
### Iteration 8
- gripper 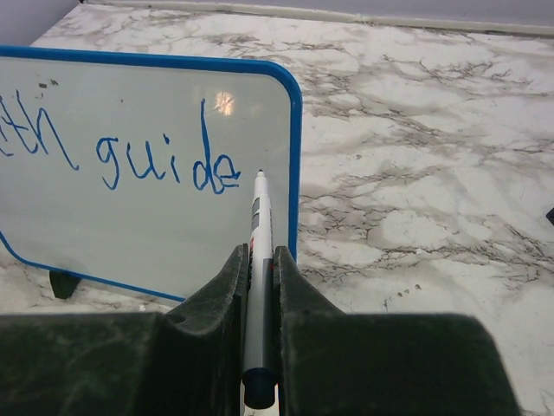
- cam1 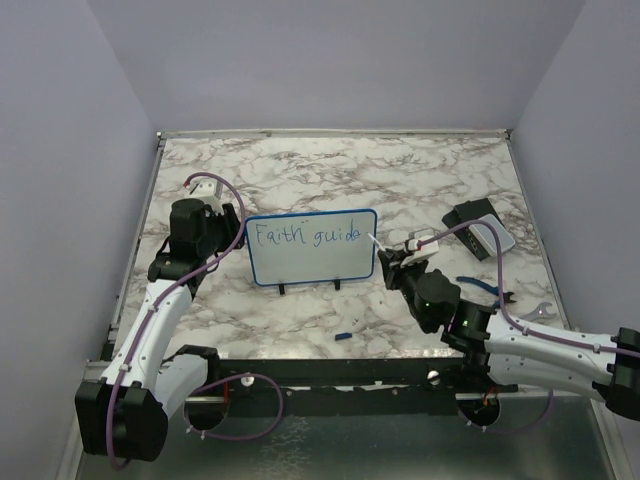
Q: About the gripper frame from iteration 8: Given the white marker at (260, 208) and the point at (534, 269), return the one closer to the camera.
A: The white marker at (260, 208).

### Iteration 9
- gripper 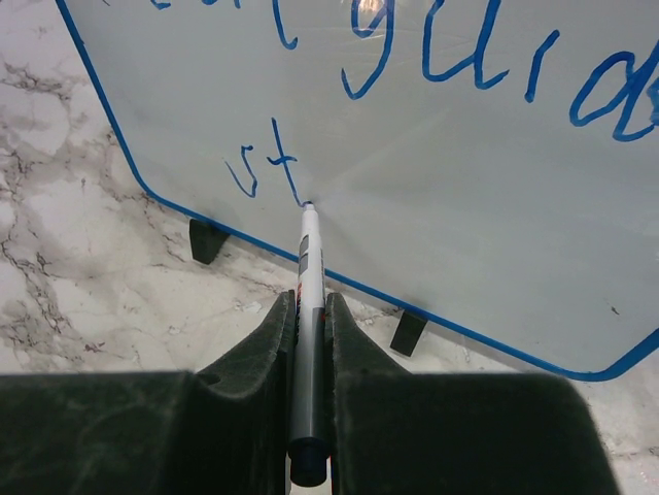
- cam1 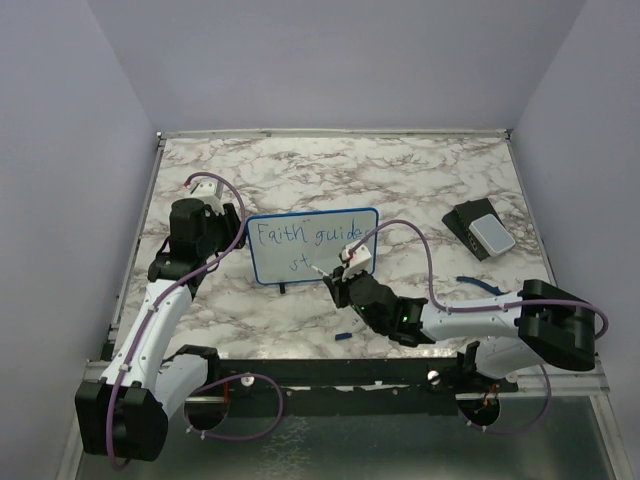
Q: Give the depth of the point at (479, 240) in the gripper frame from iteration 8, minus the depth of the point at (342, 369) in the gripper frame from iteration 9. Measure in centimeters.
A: 24.7 cm.
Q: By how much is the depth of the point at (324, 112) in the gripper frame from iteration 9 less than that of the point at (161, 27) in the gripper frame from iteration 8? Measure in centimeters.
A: 45.8 cm.
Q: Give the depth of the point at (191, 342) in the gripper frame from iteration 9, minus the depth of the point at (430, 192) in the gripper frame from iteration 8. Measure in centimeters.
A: -10.9 cm.
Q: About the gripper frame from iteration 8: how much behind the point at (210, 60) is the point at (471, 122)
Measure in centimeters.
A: Approx. 23.4 cm.
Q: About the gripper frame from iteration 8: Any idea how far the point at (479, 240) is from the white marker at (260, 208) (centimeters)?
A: Approx. 26.7 cm.
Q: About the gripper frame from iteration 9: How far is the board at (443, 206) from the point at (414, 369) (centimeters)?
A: Approx. 10.7 cm.
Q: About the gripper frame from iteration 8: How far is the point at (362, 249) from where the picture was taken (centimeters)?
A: Approx. 33.9 cm.
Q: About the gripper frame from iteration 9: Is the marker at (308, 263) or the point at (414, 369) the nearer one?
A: The marker at (308, 263).
